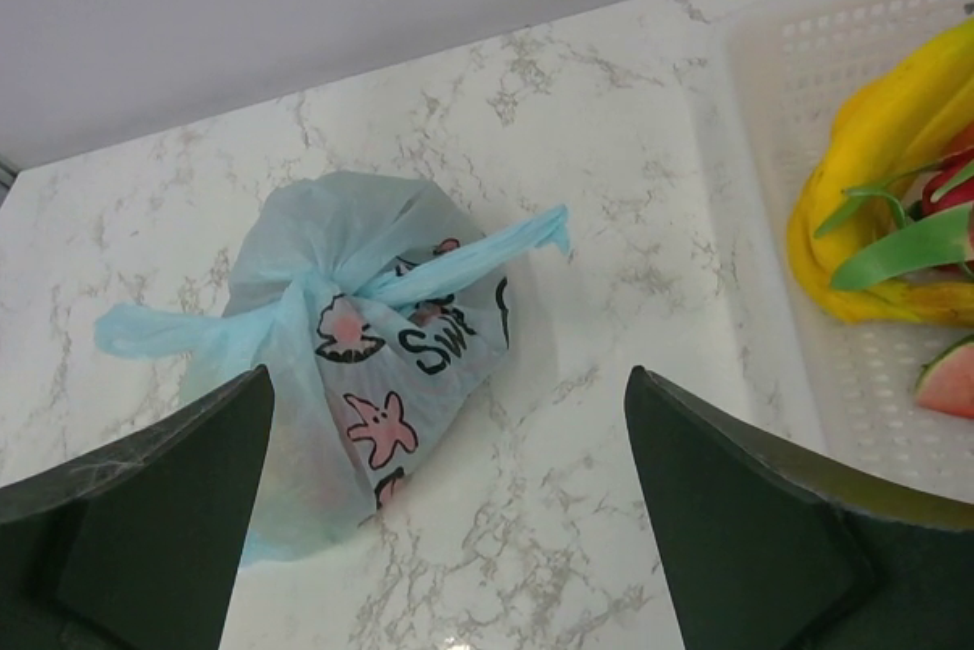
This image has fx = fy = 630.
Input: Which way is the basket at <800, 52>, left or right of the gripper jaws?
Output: right
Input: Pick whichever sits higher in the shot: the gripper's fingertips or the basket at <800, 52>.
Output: the basket at <800, 52>
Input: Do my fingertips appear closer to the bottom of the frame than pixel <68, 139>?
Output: yes
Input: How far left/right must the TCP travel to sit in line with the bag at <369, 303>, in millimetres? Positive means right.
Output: -48
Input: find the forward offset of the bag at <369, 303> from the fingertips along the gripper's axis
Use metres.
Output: 0.164
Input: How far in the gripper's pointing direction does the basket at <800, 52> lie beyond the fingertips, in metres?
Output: 0.318
